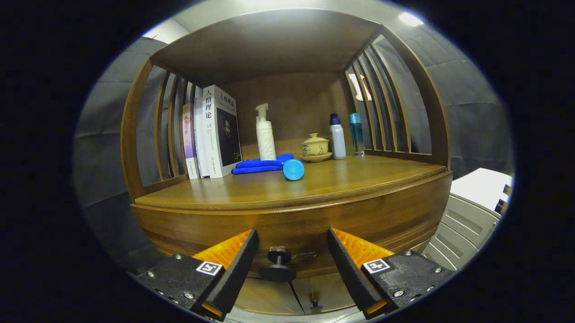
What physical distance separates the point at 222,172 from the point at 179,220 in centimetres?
20.8

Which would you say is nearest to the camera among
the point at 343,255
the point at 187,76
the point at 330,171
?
the point at 343,255

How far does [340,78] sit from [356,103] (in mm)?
140

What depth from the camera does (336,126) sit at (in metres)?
0.374

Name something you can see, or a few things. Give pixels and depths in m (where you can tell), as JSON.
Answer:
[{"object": "white pump bottle", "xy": [265, 134], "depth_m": 0.386}, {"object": "countertop", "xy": [351, 180], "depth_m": 0.172}, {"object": "folded blue cloth", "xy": [261, 165], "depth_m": 0.353}, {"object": "lidded tea bowl", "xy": [316, 148], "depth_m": 0.377}, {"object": "dark round knob", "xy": [278, 266]}]

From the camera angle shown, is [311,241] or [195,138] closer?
[311,241]

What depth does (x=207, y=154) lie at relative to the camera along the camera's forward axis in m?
0.325

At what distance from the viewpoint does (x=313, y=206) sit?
0.133 meters

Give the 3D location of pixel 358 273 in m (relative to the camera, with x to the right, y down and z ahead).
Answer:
(0.041, 0.074, 0.056)

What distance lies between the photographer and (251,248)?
111 mm

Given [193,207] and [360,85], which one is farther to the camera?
[360,85]

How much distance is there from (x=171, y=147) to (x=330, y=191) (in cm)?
37.0

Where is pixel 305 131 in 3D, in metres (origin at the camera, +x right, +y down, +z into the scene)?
(0.058, -0.115, 0.494)

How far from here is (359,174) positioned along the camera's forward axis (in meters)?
0.197

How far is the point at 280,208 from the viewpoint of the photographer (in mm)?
135

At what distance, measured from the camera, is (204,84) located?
0.418 metres

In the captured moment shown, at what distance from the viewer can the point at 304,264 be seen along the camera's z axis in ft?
0.433

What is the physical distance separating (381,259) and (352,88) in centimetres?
55.4
